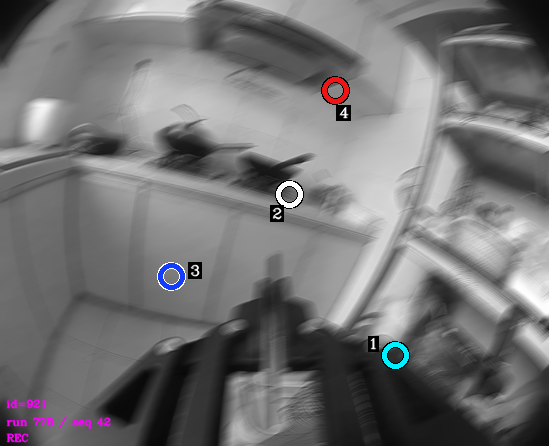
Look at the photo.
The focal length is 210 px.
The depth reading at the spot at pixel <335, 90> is 1.07 m.
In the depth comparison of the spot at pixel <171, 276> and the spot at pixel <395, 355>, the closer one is the spot at pixel <395, 355>.
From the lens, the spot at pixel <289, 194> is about 1.23 m away.
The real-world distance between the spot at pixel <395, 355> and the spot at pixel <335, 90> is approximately 1.43 m.
